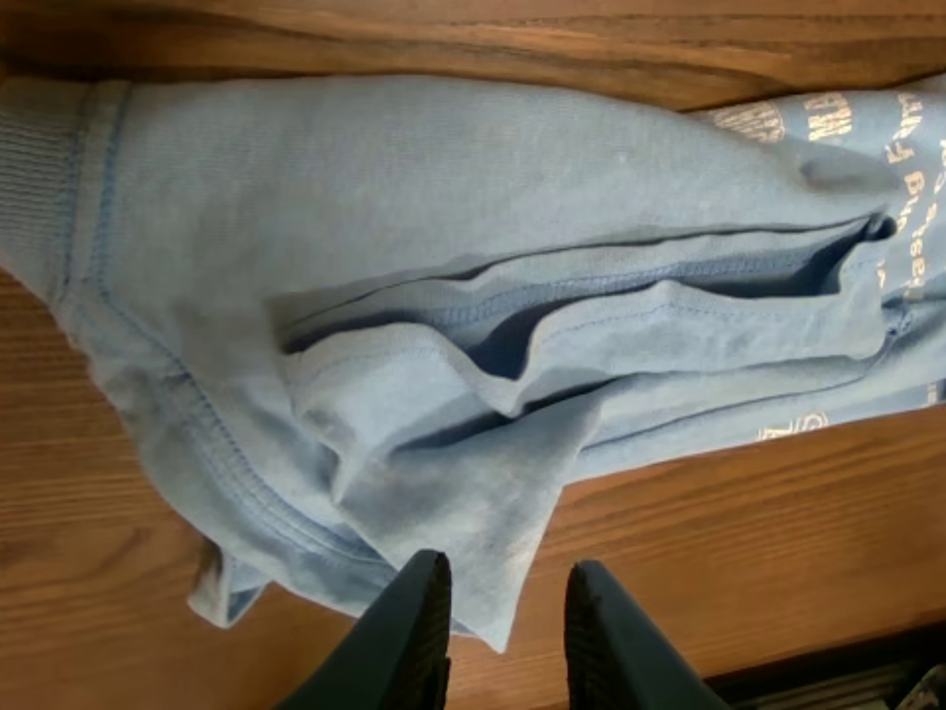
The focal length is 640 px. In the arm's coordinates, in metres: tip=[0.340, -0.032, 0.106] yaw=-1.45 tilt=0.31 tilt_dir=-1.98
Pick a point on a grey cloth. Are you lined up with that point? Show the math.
Grey cloth: pixel (434, 296)
Going straight down, the gripper lands at: (416, 285)
Error right in the image: about 0.005 m
Error up in the image: about -0.004 m
Image right, in the arm's axes = (cos(yaw), sin(yaw)) = (cos(-1.45), sin(-1.45)) = (0.121, -0.993)
Image up, in the arm's axes = (-sin(yaw), cos(yaw)) = (0.993, 0.121)
Move = error right * image right + error up * image up = 0.005 * (0.121, -0.993) + (-0.004) * (0.993, 0.121) = (-0.003, -0.005) m
New position = tip + move = (0.340, -0.032) + (-0.003, -0.005) = (0.337, -0.037) m
Distance to move = sqrt((-0.003)^2 + (-0.005)^2) = 0.006 m
Lined up (within 0.02 m)? 0.006 < 0.02, so yes
